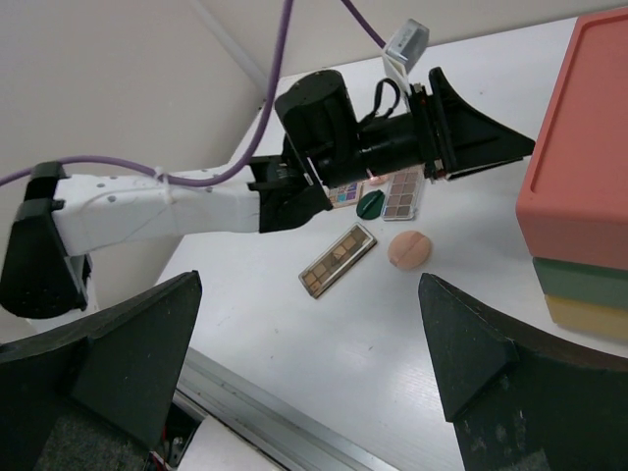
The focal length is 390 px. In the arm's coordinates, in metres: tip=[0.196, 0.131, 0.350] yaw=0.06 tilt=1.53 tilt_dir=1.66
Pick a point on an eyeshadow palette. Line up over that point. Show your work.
Eyeshadow palette: at (356, 242)
Going straight down, the gripper lands at: (501, 428)
Gap right in the picture ≈ -0.139 m
Gap up in the picture ≈ 0.270 m
Picture right, in the arm's axes = (cos(yaw), sin(yaw)) = (cos(0.06), sin(0.06)) = (0.998, 0.060)
Picture up, in the arm's axes = (-sin(yaw), cos(yaw)) = (-0.060, 0.998)
Move = gap right · picture right + gap up · picture up = -0.139 · (0.998, 0.060) + 0.270 · (-0.060, 0.998) = (-0.155, 0.261) m
New position = tip + move = (0.196, 0.131) + (-0.155, 0.261) = (0.041, 0.392) m
Length of the move = √((-0.155)² + 0.261²) = 0.304 m
Already lined up (within 0.02 m)? 0.304 ≥ 0.02, so no
